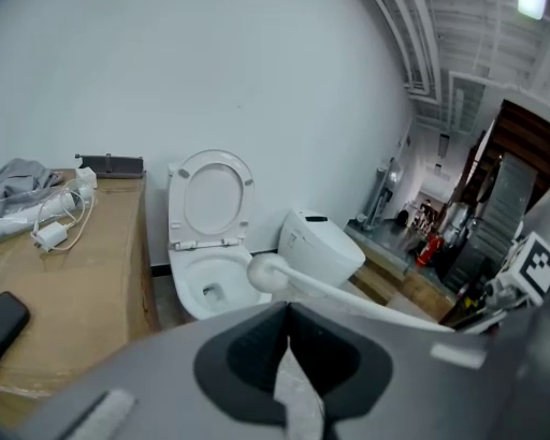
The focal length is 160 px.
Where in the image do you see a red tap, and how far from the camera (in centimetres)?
No red tap in view, so I can't say.

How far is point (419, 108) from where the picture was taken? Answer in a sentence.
Relative to the camera, point (419, 108) sits at a depth of 206.5 cm.

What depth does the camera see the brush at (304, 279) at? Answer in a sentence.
Judging by eye, the brush at (304, 279) is 28.6 cm from the camera.

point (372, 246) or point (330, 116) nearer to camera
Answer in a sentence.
In the comparison between point (372, 246) and point (330, 116), the closer to the camera is point (330, 116).

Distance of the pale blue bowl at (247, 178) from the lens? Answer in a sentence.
I'd need a view that shows the pale blue bowl, and this one doesn't.

